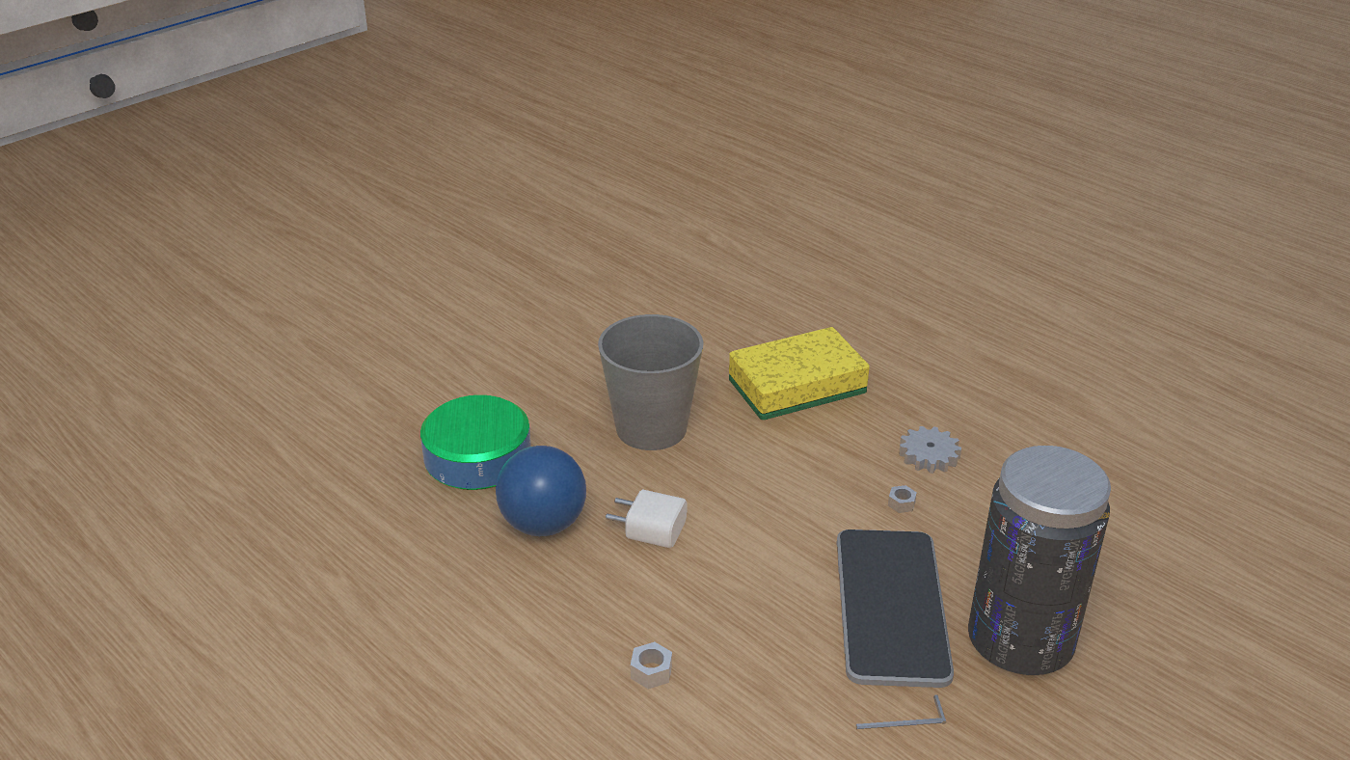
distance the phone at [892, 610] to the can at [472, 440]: 34.4 centimeters
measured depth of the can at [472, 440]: 104.6 centimeters
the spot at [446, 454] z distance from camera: 103.4 centimeters
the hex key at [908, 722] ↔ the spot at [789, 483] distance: 24.6 centimeters
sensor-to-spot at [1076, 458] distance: 85.4 centimeters
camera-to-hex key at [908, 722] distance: 86.3 centimeters
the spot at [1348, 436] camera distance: 111.0 centimeters
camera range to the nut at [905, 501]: 102.7 centimeters
